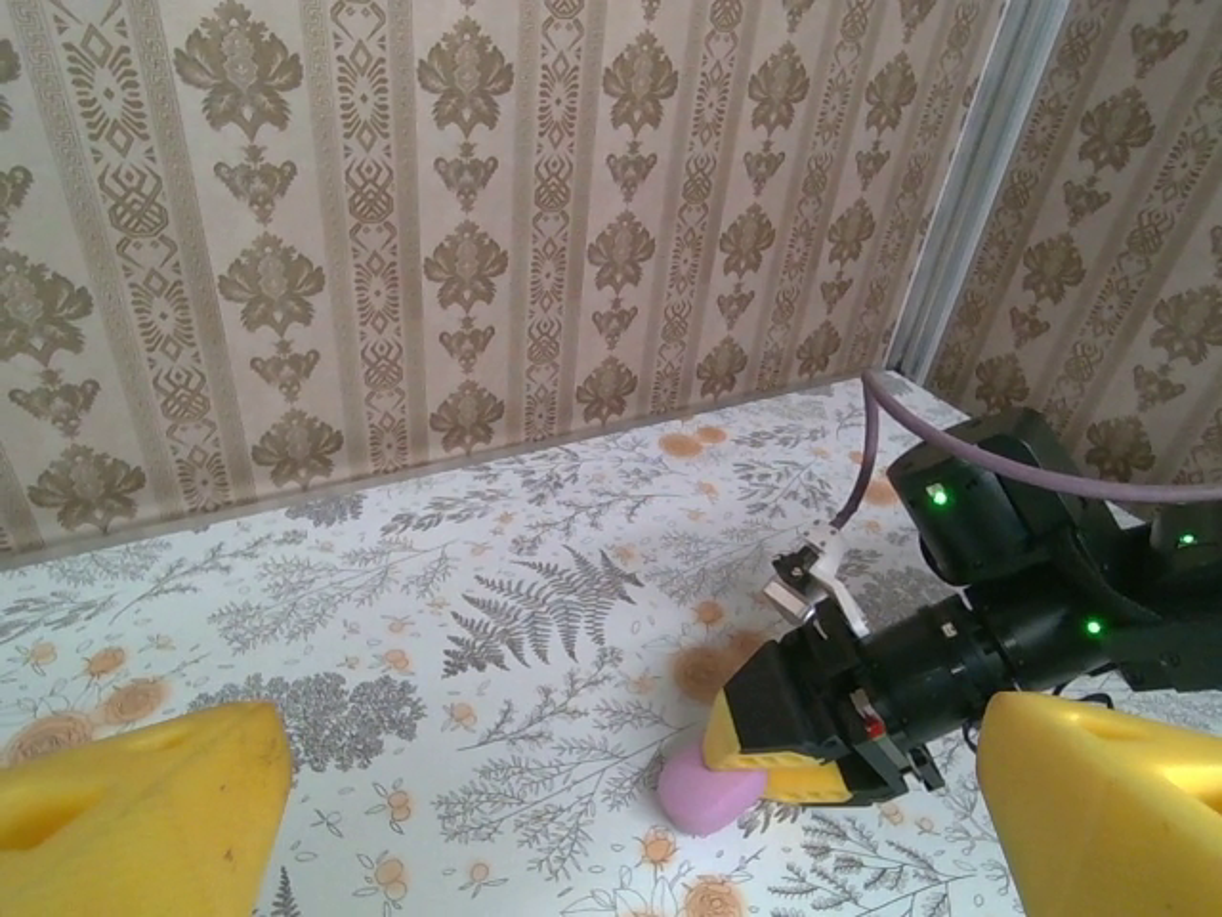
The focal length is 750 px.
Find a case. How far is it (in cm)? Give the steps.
Location: (705, 788)
Opposite edges: (659, 775), (745, 811)
Apparent span = √((745 - 659)² + (811 - 775)²) = 93 px
True span ≈ 4.7 cm
Depth = focal length × true span / apparent span = 750 × 4.7 / 93 = 37.9 cm
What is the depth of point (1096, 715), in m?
0.079
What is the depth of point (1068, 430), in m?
0.785
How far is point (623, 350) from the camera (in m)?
0.709
